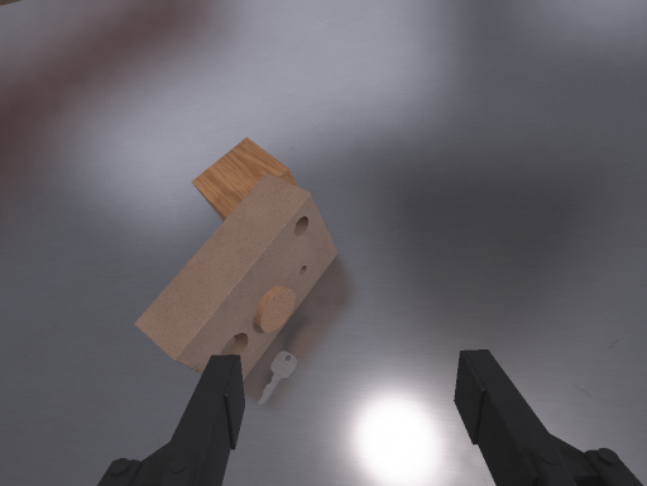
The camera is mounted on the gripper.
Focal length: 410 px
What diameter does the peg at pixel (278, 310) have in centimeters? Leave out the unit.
3.5
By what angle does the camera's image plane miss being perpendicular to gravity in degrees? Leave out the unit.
35
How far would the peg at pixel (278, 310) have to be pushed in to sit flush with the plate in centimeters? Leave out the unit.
0.7
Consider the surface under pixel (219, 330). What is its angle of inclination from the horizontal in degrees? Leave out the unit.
90
